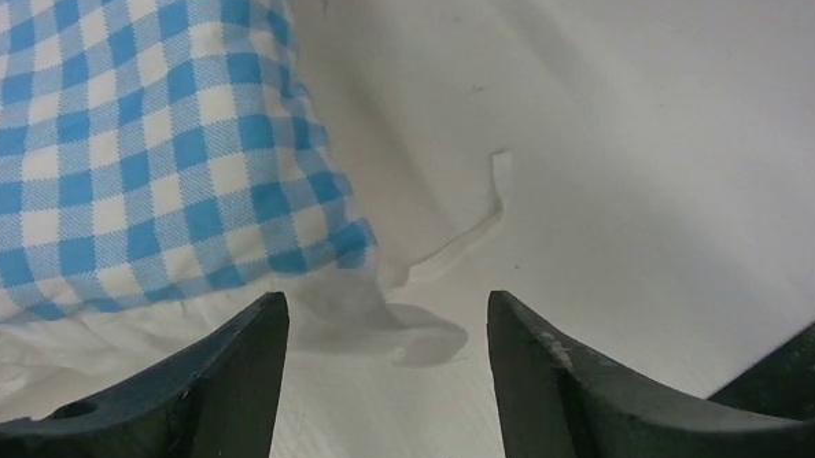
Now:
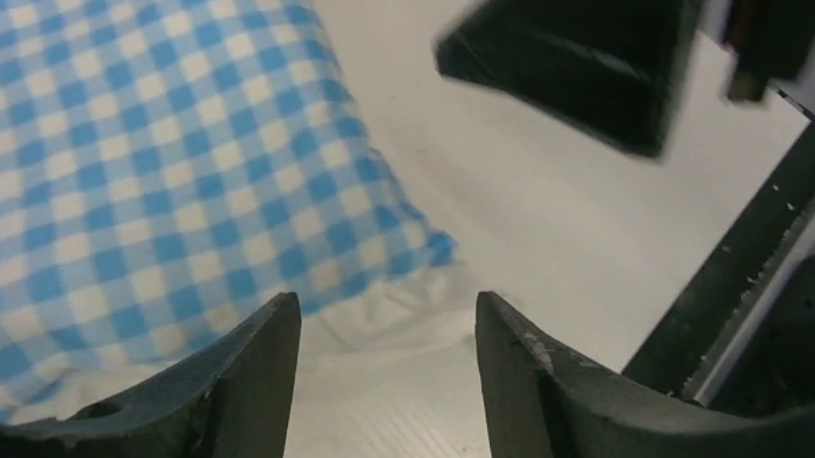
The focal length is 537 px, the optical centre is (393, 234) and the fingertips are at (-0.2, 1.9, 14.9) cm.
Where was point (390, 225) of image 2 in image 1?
[276, 211]
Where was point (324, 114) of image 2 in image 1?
[215, 43]
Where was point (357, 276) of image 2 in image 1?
[225, 271]
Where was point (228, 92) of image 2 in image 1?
[112, 5]
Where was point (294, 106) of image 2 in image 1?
[179, 28]
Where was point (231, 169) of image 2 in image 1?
[99, 108]
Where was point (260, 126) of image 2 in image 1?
[137, 54]
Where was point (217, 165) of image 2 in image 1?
[87, 101]
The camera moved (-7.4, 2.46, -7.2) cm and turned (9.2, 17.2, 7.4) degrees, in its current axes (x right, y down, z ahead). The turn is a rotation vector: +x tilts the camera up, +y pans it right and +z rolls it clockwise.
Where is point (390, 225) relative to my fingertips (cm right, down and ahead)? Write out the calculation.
In image 1: (276, 211)
Lens distortion: small
With the camera's turn undone = (276, 211) rotated by (-9.2, -17.2, -7.4) degrees = (91, 329)
Shift in x = 91 - 390 = -299 px
Pixels from centre = 91 - 393 = -302 px
Depth = (focal length · move right - pixels from centre · move ahead) / shift = (537 · (-7.4) - (-302) · (-7.2)) / (-299) = (-3973.8 - 2174.4) / (-299) = -6148.2 / (-299) = 20.6 cm
Right of the camera = (x - centre x) · depth / focal length = (390 - 393) · 20.6 / 537 = -0.1 cm
Down from the camera = (y - centre y) · depth / focal length = (225 - 234) · 20.6 / 537 = -0.3 cm
From the fingertips = (right, down, depth) - fingertips = (-0.1, -0.3, 20.6) - (-0.2, 1.9, 14.9) = (0.1, -2.2, 5.7) cm
Between the fingers? no
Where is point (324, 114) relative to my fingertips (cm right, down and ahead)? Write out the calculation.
In image 1: (215, 43)
Lens distortion: small
With the camera's turn undone = (215, 43) rotated by (-9.2, -17.2, -7.4) degrees = (1, 151)
Shift in x = 1 - 324 = -323 px
Pixels from centre = 1 - 393 = -392 px
Depth = (focal length · move right - pixels from centre · move ahead) / shift = (537 · (-7.4) - (-392) · (-7.2)) / (-323) = (-3973.8 - 2822.4) / (-323) = -6796.2 / (-323) = 21.0 cm
Right of the camera = (x - centre x) · depth / focal length = (324 - 393) · 21.0 / 537 = -2.7 cm
Down from the camera = (y - centre y) · depth / focal length = (114 - 234) · 21.0 / 537 = -4.7 cm
From the fingertips = (right, down, depth) - fingertips = (-2.7, -4.7, 21.0) - (-0.2, 1.9, 14.9) = (-2.5, -6.6, 6.1) cm
Between the fingers? no
